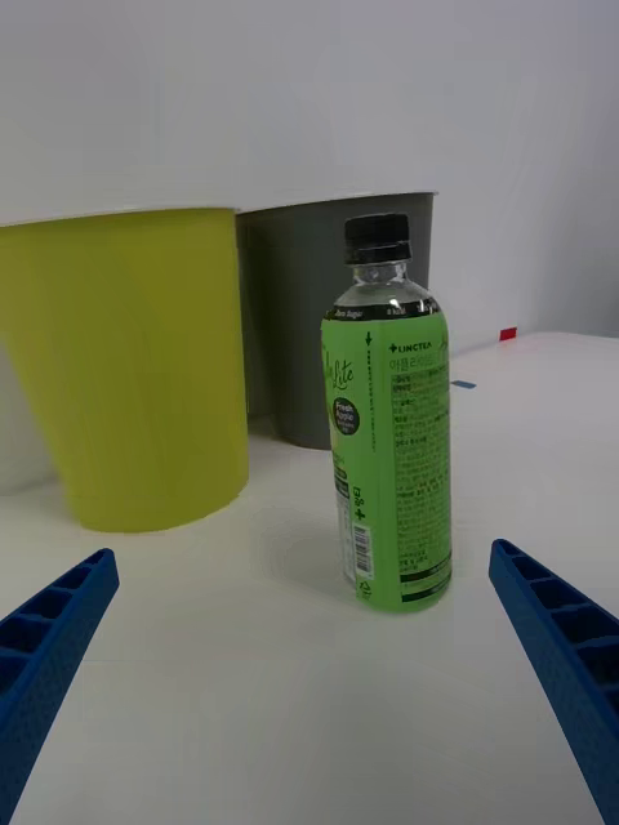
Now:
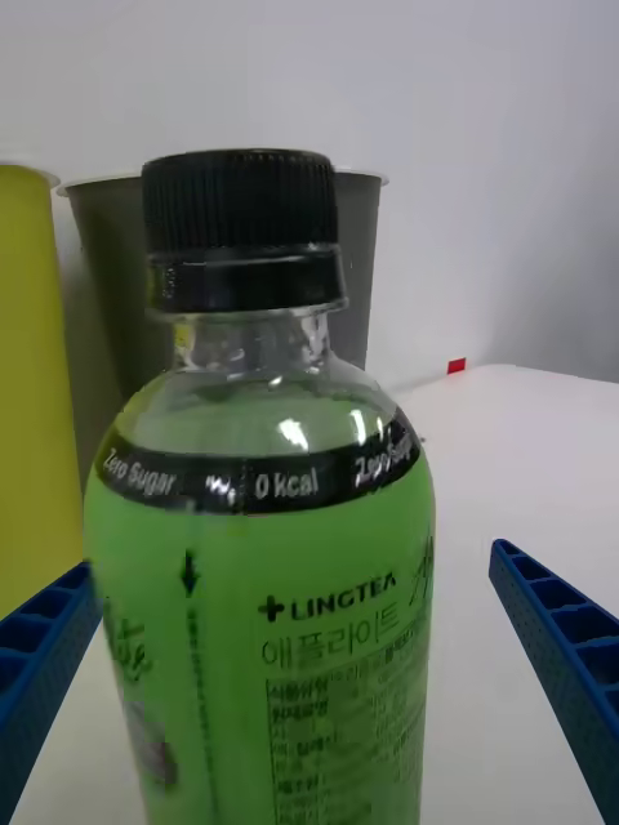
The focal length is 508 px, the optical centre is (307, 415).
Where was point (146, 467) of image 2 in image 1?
[352, 311]
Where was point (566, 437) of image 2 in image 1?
[593, 379]
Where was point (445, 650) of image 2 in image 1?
[480, 488]
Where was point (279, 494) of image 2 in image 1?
[394, 314]
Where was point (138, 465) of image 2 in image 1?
[349, 311]
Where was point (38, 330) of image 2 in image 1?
[235, 298]
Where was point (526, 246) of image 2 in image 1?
[569, 228]
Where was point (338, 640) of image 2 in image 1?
[413, 362]
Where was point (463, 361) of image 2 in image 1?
[514, 330]
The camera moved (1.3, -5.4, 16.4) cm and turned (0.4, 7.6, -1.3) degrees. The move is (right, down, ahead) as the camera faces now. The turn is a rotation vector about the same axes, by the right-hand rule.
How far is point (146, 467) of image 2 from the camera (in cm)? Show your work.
Match in image 1: (352, 311)
Lens distortion: small
With the camera's turn undone = (352, 311) rotated by (-0.4, -7.6, 1.3) degrees = (287, 315)
Disparity in y = 315 − 467 = -152 px
Pixels from centre = 315 − 415 = -100 px
Depth = (focal length × move down − pixels from centre × move ahead) ÷ disparity = (508 × (-5.4) − (-100) × 16.4) ÷ (-152) = (-2743.2 − (-1640)) ÷ (-152) = -1103.2 ÷ (-152) = 7.3 cm
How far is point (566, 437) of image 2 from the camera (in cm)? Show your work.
Match in image 1: (593, 379)
Lens distortion: small
With the camera's turn undone = (593, 379) rotated by (-0.4, -7.6, 1.3) degrees = (511, 390)
Disparity in x = 511 − 566 = -55 px
Pixels from centre = 511 − 307 = 204 px
Depth = (focal length × move right − pixels from centre × move ahead) ÷ disparity = (508 × 1.3 − 204 × 16.4) ÷ (-55) = (660.4 − 3345.6) ÷ (-55) = -2685.2 ÷ (-55) = 48.8 cm
